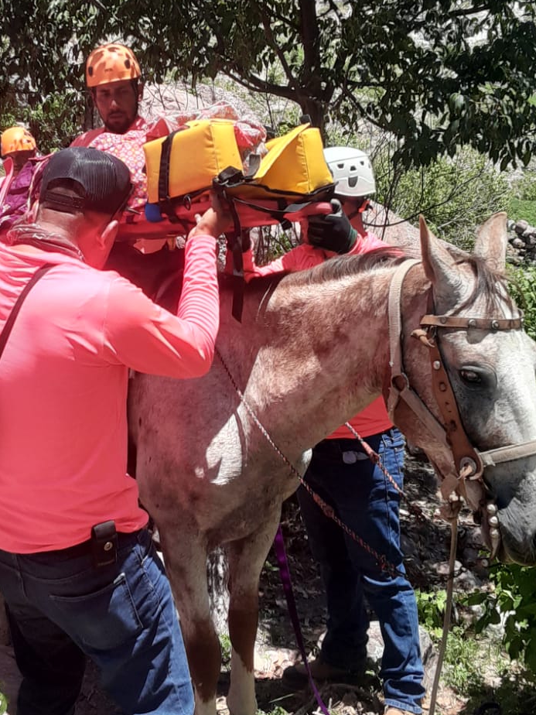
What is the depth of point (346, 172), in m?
3.72
